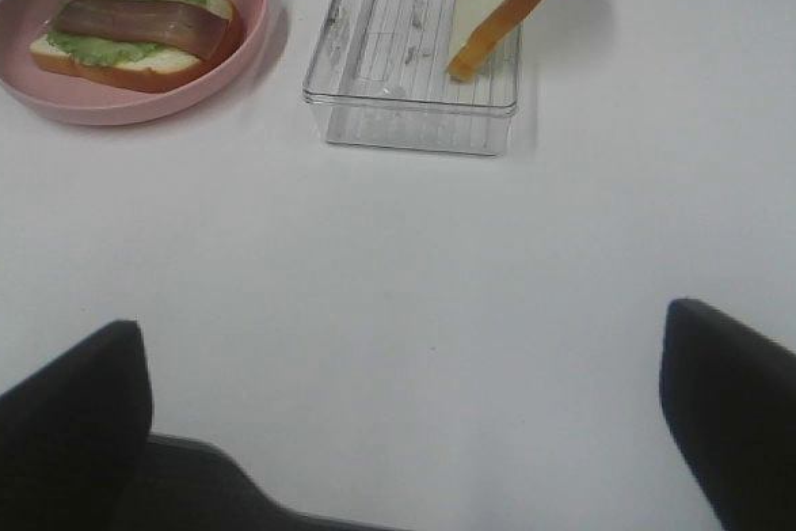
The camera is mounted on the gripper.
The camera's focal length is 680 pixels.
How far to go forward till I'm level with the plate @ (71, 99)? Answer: 37.1 cm.
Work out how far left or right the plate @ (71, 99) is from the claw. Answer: Left 21.9 cm.
